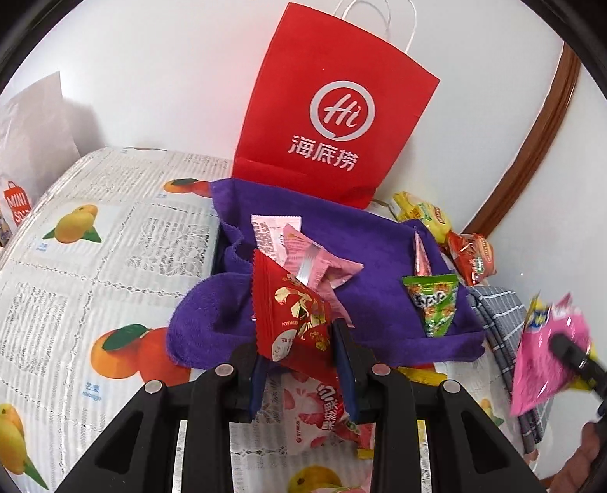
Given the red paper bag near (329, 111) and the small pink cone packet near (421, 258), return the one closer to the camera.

the red paper bag

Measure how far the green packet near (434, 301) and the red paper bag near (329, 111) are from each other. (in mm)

260 millimeters

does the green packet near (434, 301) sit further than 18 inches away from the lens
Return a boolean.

false

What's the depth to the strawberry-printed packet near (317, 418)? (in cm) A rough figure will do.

13 centimeters

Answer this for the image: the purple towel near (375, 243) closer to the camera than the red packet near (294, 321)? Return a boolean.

false

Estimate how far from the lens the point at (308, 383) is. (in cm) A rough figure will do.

16 centimeters

